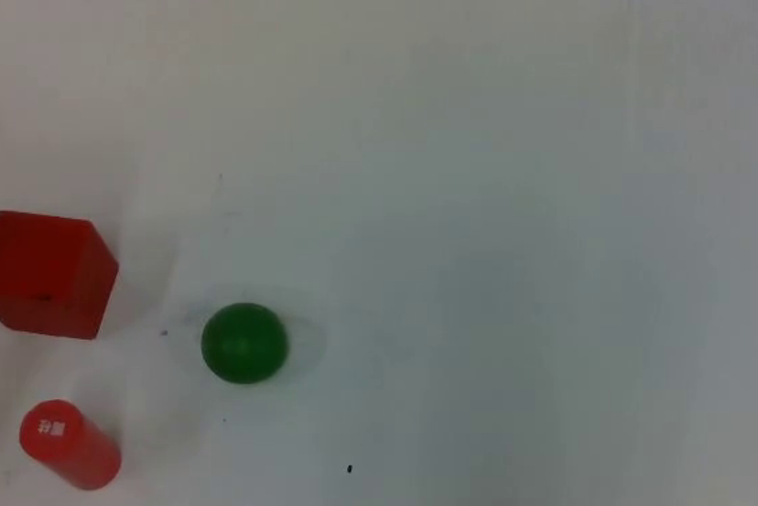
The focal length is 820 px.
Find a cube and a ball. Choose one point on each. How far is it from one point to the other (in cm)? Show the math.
Cube: at (50, 273), depth ≈ 41.4 cm
Ball: at (243, 342), depth ≈ 41.6 cm
Offset across the image ≈ 10.1 cm
Depth offset = 41.6 - 41.4 = 0.2 cm
Distance = √(offset across the image² + depth offset²) = √(10.1² + 0.2²) = 10.1 cm
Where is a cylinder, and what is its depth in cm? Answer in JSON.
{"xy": [69, 443], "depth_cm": 37.0}
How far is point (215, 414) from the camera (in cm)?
43.9
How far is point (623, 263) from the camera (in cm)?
48.7
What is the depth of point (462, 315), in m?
0.469
